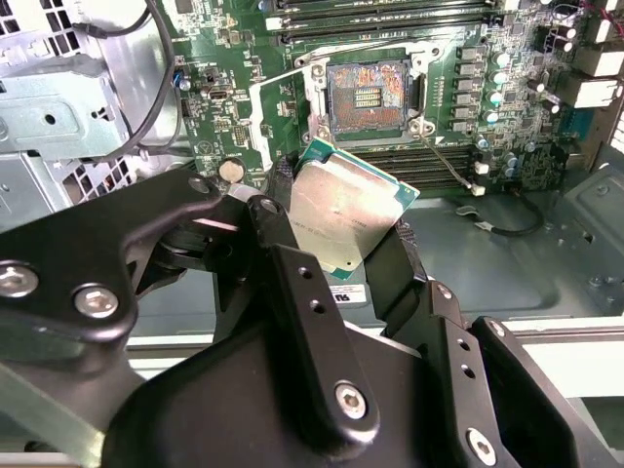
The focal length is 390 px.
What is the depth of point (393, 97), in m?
0.283
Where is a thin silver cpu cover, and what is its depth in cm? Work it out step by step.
Pixel: (345, 204)
Edges: (293, 186), (382, 236)
Apparent size = sqrt((382 - 293)^2 + (236 - 186)^2) = 102 px
Physical size: about 4.0 cm
Depth = focal length * physical size / apparent size = 390 * 4.0 / 102 = 15.3 cm
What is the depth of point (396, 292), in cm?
13.7
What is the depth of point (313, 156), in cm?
14.3
